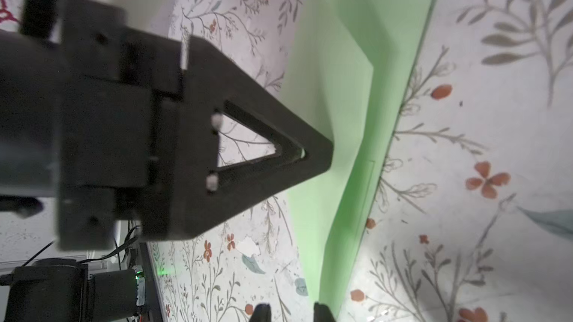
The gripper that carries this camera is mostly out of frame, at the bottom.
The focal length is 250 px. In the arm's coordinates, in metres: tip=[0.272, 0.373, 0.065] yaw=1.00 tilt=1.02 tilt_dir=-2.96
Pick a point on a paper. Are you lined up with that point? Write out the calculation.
Paper: pixel (368, 2)
Spot straight below the gripper: (360, 296)
Offset right in the image ≈ 0.019 m
Offset up in the image ≈ 0.145 m
Image right, in the arm's axes = (cos(yaw), sin(yaw)) = (cos(1.00), sin(1.00)) = (0.540, 0.841)
Image up, in the arm's axes = (-sin(yaw), cos(yaw)) = (-0.841, 0.540)
Move = offset right · image right + offset up · image up = 0.019 · (0.540, 0.841) + 0.145 · (-0.841, 0.540) = (-0.112, 0.094) m
Goal = tip + move = (0.272, 0.373) + (-0.112, 0.094) = (0.160, 0.467) m
Distance to move = √((-0.112)² + 0.094²) = 0.146 m
Lined up (within 0.02 m)? 0.146 ≥ 0.02, so no
